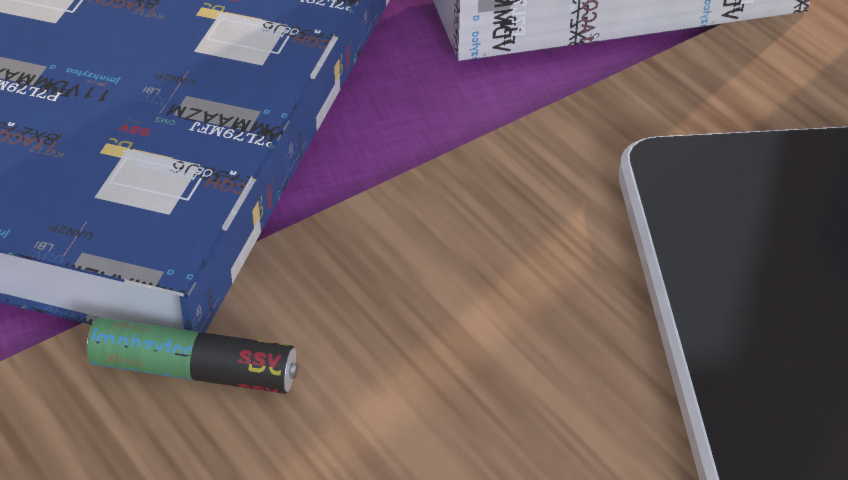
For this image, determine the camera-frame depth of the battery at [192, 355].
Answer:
0.329 metres.
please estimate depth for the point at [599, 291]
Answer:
0.357 metres.
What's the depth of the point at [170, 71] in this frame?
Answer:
0.385 metres.
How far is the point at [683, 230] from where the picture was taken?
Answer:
0.360 metres.
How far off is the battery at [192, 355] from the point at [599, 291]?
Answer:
0.095 metres.
